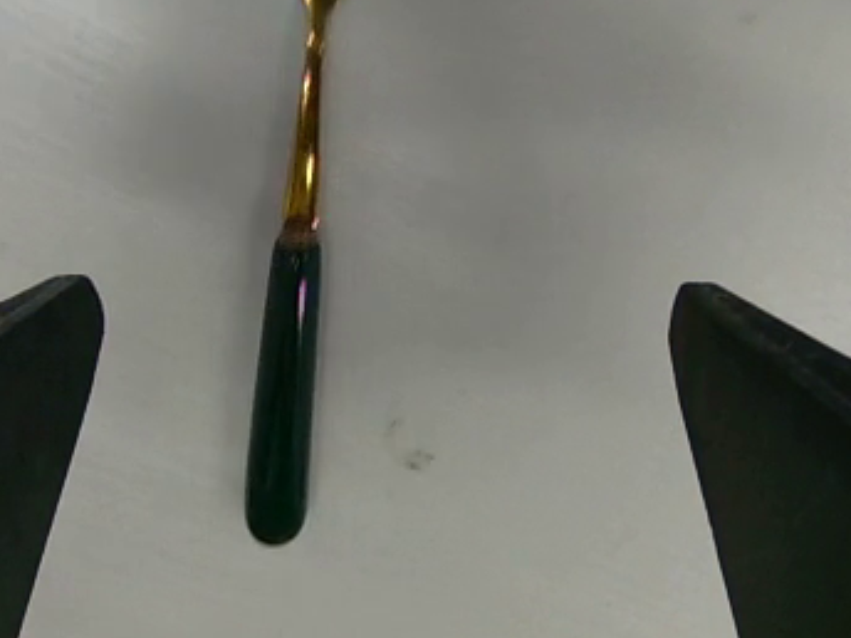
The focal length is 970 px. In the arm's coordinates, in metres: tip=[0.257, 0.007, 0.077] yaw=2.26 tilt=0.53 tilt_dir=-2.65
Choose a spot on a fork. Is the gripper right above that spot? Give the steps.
Fork: pixel (303, 149)
Spot straight below the gripper: (362, 163)
Gap right in the image ≈ -0.012 m
Gap up in the image ≈ 0.004 m
Image right, in the arm's axes = (cos(yaw), sin(yaw)) = (cos(2.26), sin(2.26)) = (-0.636, 0.772)
Image up, in the arm's axes = (-sin(yaw), cos(yaw)) = (-0.772, -0.636)
Move = gap right × image right + gap up × image up = -0.012 × (-0.636, 0.772) + 0.004 × (-0.772, -0.636) = (0.005, -0.012) m
New position = tip + move = (0.257, 0.007) + (0.005, -0.012) = (0.262, -0.005) m
Length of the move = √(0.005² + (-0.012)²) = 0.013 m
Lined up (within 0.02 m)? 0.013 < 0.02, so yes
